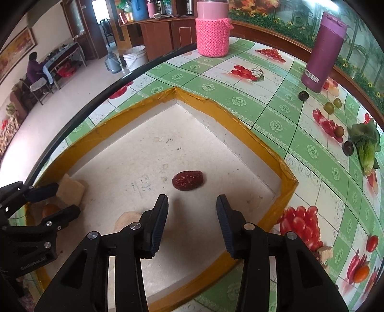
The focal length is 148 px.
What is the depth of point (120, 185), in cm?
15.1
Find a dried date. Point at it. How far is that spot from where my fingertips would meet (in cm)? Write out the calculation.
Where the fingertips would meet: at (192, 201), depth: about 12.9 cm
Dried date: at (188, 180), depth: about 13.7 cm
Forward = object depth - fingertip depth = 13.7 - 12.9 = 0.8 cm
Right of the fingertips: about -0.3 cm
Down from the fingertips: about -1.8 cm
Distance = sqrt(forward^2 + right^2 + down^2) = sqrt(0.8^2 + (-0.3)^2 + (-1.8)^2) = 2.0 cm
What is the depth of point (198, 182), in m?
0.140
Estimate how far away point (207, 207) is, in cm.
13.7
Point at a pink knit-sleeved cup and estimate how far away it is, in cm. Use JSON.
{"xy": [213, 36], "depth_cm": 23.0}
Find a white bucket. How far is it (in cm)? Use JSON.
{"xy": [135, 57], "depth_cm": 129.3}
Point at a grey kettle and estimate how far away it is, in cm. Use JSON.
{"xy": [112, 62], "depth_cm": 158.5}
